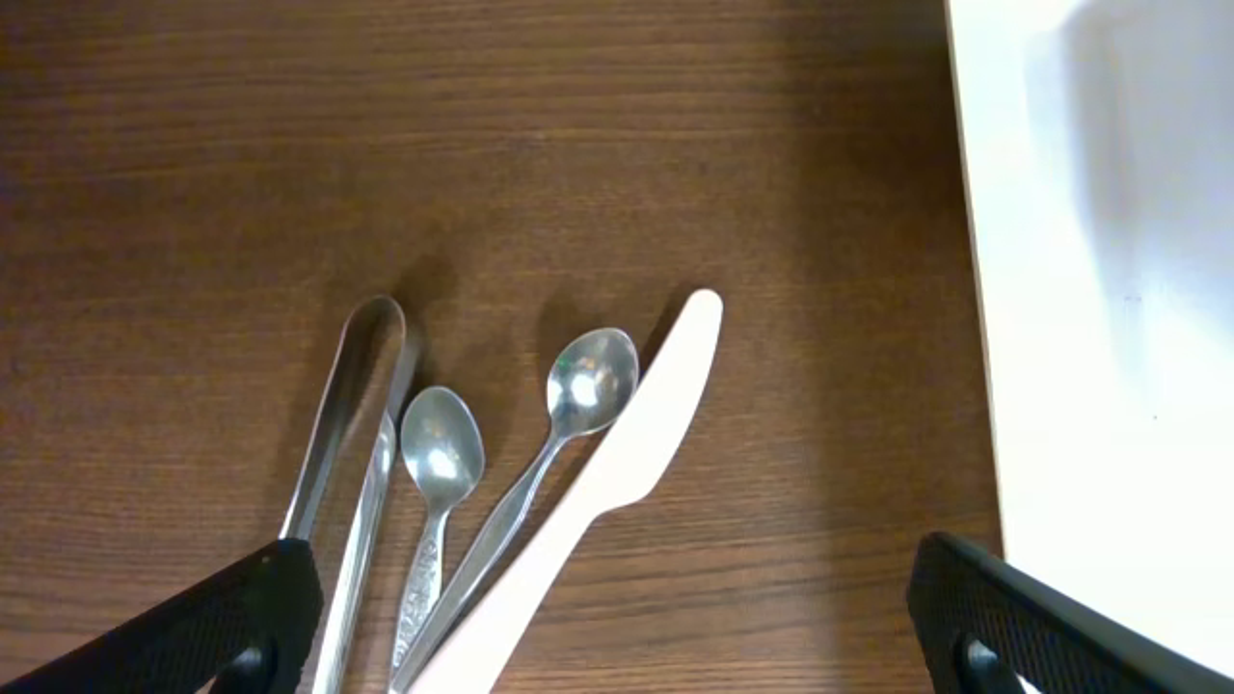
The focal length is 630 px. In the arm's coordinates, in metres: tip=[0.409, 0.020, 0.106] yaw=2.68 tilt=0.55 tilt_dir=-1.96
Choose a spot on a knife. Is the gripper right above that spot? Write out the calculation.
Knife: at (627, 463)
Spot straight below the gripper: (629, 483)
Offset right in the picture: about -0.001 m
Offset up in the picture: about 0.006 m
Picture right, in the arm's axes = (cos(yaw), sin(yaw)) = (cos(2.68), sin(2.68)) = (-0.895, 0.445)
Picture up, in the arm's axes = (-sin(yaw), cos(yaw)) = (-0.445, -0.895)
Move = offset right * picture right + offset up * picture up = -0.001 * (-0.895, 0.445) + 0.006 * (-0.445, -0.895) = (-0.002, -0.006) m
Target = tip + move = (0.409, 0.020) + (-0.002, -0.006) = (0.407, 0.014) m
Distance to move = sqrt((-0.002)^2 + (-0.006)^2) = 0.006 m
Lined up (within 0.02 m)? 0.006 < 0.02, so yes
